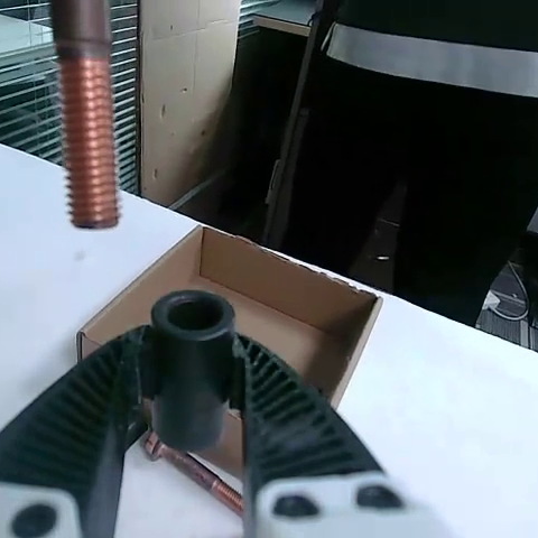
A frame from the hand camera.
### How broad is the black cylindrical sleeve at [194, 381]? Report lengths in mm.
It measures about 20 millimetres.

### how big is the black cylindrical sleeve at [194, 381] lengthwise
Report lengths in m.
Roughly 0.044 metres at its longest.

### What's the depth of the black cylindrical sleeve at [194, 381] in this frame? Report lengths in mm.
Maybe 126 millimetres.

